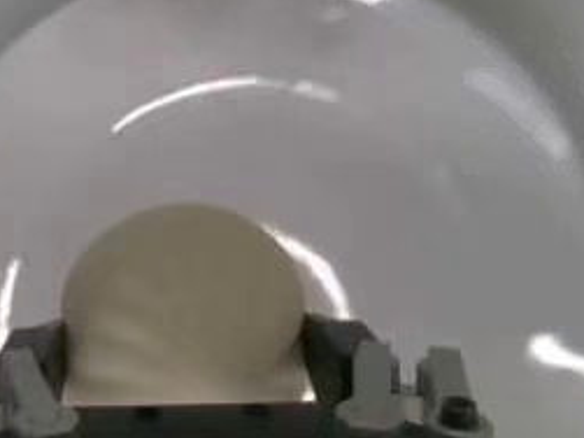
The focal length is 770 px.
**What distance separates the point at [282, 82] from the camera (cm)? Return JSON.**
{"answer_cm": 33.6}

**Camera-to-point at [482, 329] range (cm)? Return JSON.**
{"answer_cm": 36.9}

**How far from the camera would you say the point at [440, 255] is (cm)? Return JSON.**
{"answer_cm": 36.2}

**distance from camera to the point at [566, 208] (cm)? Return JSON.**
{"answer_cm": 36.1}

